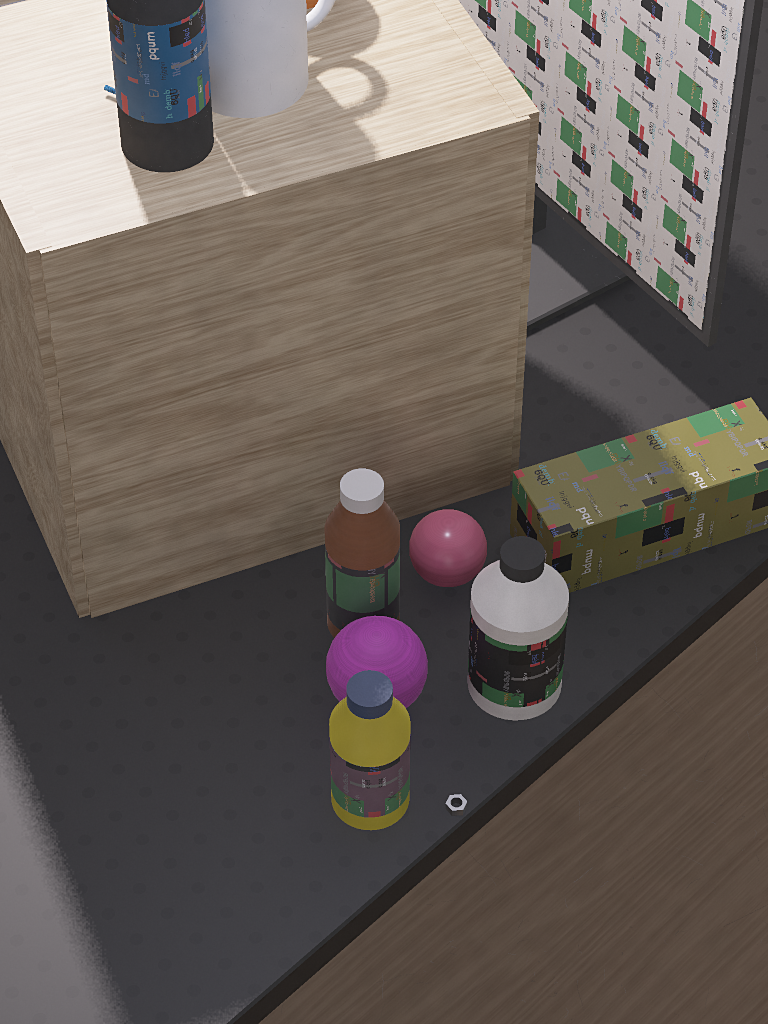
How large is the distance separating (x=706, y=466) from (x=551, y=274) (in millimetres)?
292

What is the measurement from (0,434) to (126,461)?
243 mm

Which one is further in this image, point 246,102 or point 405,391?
point 405,391

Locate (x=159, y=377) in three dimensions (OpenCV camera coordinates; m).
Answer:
(-0.149, -0.089, 1.652)

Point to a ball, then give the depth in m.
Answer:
(379,654), 1.690 m

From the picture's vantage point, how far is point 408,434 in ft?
5.892

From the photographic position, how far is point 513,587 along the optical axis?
1.658 metres

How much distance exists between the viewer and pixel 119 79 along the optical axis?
1546 millimetres

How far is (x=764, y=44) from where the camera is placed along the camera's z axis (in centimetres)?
224.4

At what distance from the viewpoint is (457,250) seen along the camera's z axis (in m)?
1.681

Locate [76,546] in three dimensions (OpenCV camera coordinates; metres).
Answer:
(-0.216, 0.024, 1.743)

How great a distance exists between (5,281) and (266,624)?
32.2cm

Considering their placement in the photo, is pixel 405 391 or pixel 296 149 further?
pixel 405 391

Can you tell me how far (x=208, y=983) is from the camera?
5.237 feet

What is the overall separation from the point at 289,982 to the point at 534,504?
391mm

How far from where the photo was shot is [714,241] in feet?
5.897

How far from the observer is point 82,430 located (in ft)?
5.442
